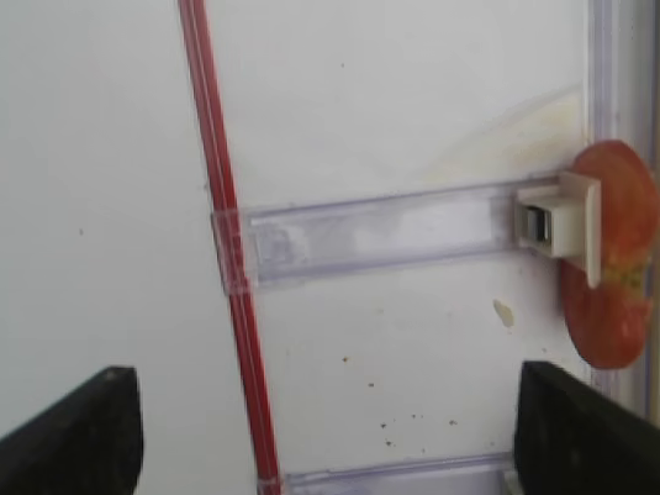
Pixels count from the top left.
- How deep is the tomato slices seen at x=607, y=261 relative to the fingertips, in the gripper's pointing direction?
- Counting only the direction the gripper points, the tomato slices seen at x=607, y=261 is ahead of the jaw tips by 108 millimetres.
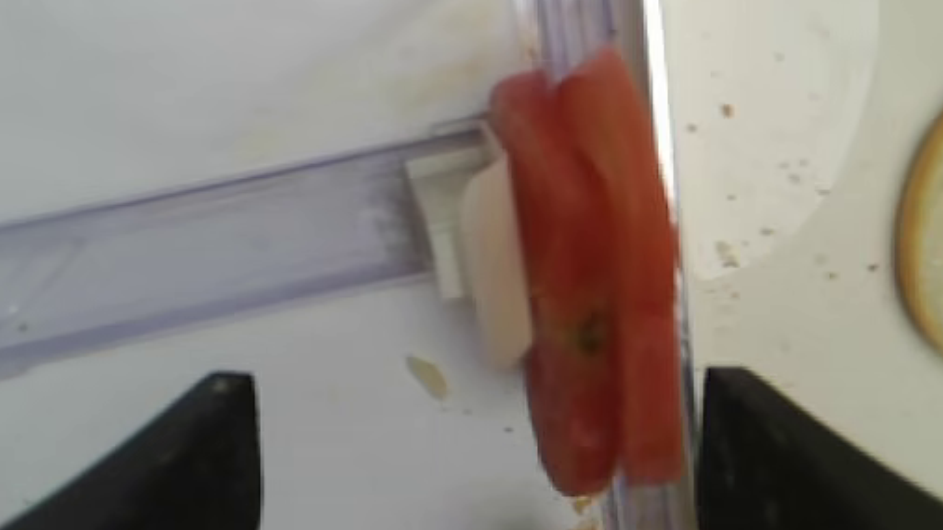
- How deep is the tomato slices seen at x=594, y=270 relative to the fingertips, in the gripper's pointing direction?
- Counting only the direction the gripper points, the tomato slices seen at x=594, y=270 is ahead of the jaw tips by 50 millimetres.
